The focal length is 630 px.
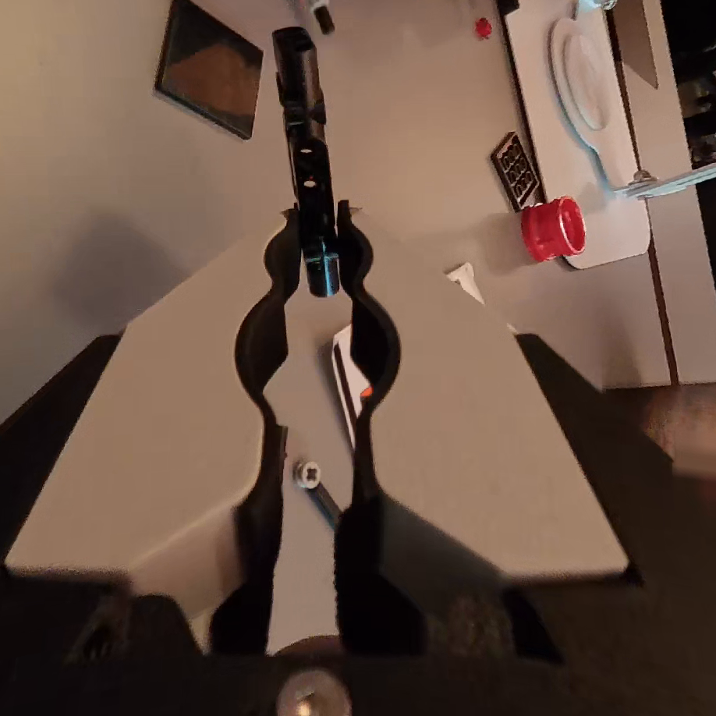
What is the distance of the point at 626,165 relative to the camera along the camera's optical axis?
1.422ft

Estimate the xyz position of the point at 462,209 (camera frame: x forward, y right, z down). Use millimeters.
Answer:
(276, 45, -68)

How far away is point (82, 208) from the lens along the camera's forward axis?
0.14 m

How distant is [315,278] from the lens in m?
0.14

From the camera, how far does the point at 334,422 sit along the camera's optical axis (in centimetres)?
20.3

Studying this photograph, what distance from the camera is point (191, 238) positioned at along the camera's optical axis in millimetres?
166

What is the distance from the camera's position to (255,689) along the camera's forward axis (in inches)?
2.13

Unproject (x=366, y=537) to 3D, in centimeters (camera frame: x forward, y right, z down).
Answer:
(19.5, 0.1, 5.1)

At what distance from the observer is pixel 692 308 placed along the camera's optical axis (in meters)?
0.53

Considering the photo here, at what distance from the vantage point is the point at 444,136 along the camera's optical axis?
0.890ft

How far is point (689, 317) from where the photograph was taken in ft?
1.72
